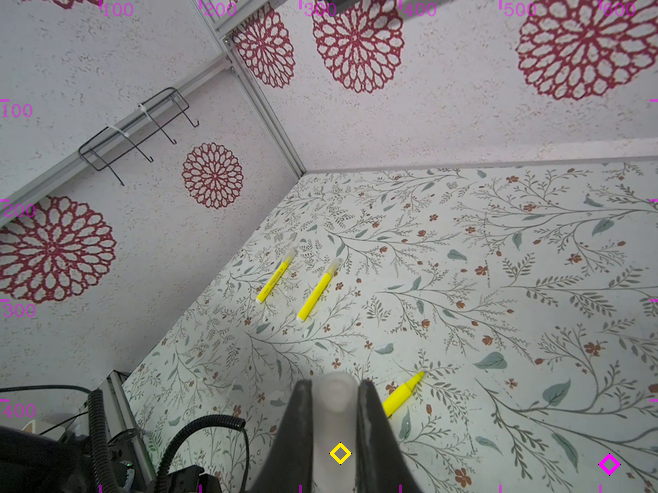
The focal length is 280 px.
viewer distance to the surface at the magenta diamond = 23 centimetres
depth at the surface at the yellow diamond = 7 centimetres
